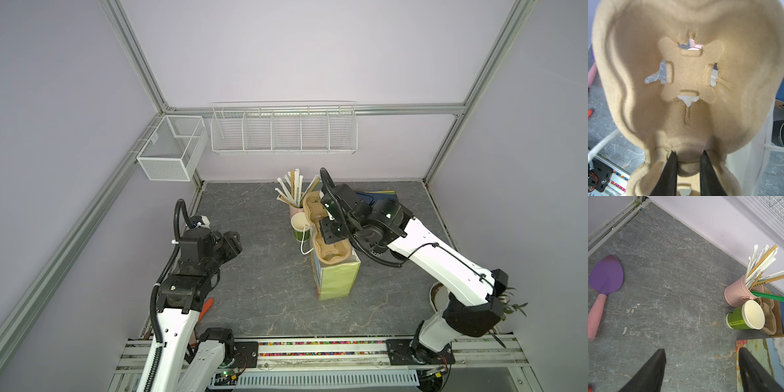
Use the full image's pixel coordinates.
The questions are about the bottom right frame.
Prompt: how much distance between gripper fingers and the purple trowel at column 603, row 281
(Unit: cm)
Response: 33.1

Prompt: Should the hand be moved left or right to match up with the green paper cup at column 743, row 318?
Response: right

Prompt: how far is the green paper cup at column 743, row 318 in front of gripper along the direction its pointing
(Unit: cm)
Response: 20.8

